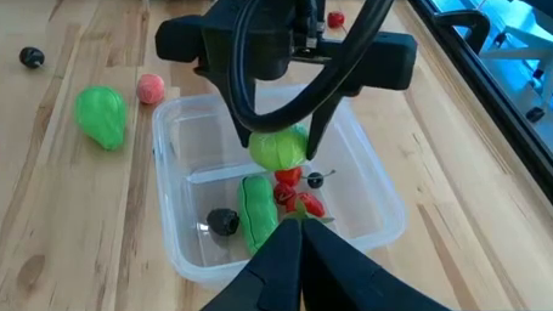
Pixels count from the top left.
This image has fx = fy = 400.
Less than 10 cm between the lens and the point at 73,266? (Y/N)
N
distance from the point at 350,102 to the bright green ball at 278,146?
around 17 cm
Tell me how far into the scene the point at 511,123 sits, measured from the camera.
around 46 cm
